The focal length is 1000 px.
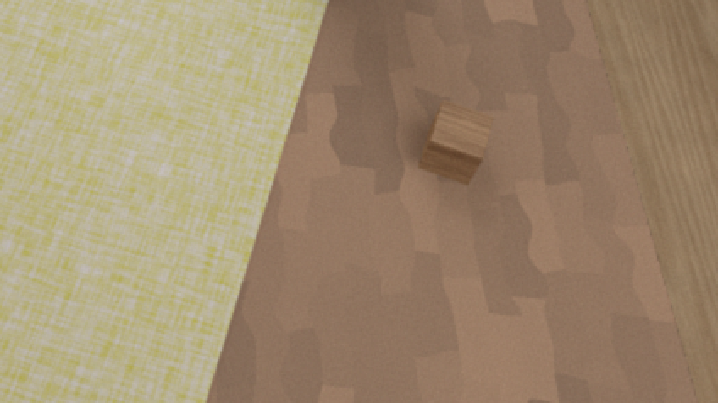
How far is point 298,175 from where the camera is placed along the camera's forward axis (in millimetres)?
719

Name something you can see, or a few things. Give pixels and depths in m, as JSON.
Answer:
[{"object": "block", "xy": [456, 143], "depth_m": 0.712}]

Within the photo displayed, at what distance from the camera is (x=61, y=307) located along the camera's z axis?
63.5 cm

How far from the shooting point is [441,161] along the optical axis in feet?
2.38

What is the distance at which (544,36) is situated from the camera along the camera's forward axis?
828mm

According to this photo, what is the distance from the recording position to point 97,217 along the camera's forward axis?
67.0 centimetres

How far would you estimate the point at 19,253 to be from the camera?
0.65 meters
